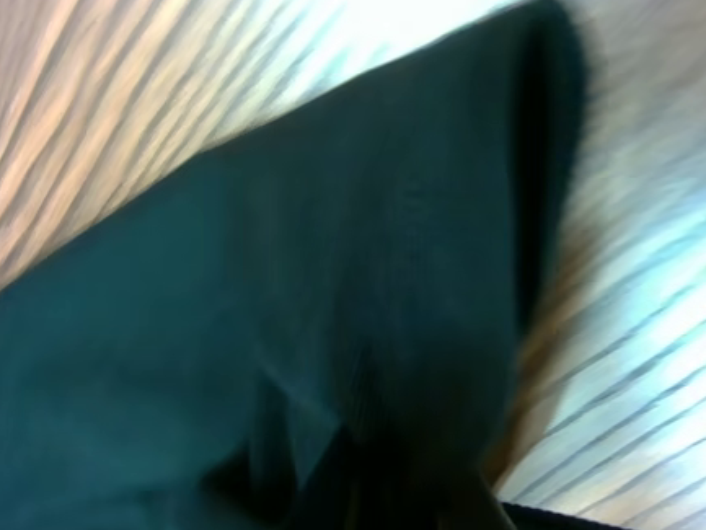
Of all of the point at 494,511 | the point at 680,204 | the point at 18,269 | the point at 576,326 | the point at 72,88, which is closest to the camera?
the point at 494,511

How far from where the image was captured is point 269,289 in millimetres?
167

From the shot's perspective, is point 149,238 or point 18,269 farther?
point 18,269

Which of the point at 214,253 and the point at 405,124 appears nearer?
the point at 405,124

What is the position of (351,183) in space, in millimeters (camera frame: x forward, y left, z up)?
(145, 0, 22)

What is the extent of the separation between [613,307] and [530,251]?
0.028 m

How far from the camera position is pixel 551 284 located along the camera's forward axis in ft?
0.472

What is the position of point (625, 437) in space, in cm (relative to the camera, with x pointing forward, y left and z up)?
(15.6, -8.4, -5.3)

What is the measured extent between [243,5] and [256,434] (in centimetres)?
13.7

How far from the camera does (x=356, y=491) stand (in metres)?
0.071

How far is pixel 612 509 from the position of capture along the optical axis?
16.8cm

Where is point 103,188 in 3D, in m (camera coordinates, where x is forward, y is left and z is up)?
(0.181, 0.082, 0.025)

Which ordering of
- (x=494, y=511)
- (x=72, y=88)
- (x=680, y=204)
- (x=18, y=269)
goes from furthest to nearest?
(x=18, y=269) → (x=72, y=88) → (x=680, y=204) → (x=494, y=511)

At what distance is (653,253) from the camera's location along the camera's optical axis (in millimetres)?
131

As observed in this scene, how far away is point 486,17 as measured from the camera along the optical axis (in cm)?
12.2

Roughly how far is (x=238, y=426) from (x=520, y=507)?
101 millimetres

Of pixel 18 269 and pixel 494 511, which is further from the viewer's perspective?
pixel 18 269

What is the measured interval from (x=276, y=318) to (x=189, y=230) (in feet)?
0.127

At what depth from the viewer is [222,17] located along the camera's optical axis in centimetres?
14.4

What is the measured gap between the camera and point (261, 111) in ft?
0.497

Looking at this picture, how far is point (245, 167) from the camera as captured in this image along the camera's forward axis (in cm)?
15.6

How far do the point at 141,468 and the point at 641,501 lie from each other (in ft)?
0.604

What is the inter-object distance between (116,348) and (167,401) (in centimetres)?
2.7
